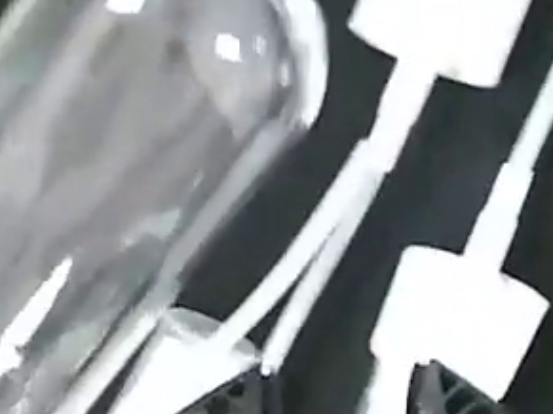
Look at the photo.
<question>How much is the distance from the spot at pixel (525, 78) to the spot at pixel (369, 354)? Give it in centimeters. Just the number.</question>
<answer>5.2</answer>
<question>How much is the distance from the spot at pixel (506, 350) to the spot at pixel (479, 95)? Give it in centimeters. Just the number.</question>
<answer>4.2</answer>
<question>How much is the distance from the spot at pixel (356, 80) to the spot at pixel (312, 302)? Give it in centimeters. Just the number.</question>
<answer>3.7</answer>
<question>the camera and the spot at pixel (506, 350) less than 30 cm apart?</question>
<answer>yes</answer>
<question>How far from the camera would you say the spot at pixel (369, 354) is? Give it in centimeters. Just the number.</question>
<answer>14.4</answer>
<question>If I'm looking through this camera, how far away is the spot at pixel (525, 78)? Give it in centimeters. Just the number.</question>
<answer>13.7</answer>
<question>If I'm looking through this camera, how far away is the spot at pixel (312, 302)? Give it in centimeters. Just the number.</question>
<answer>14.4</answer>
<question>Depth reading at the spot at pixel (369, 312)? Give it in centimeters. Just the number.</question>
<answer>14.3</answer>
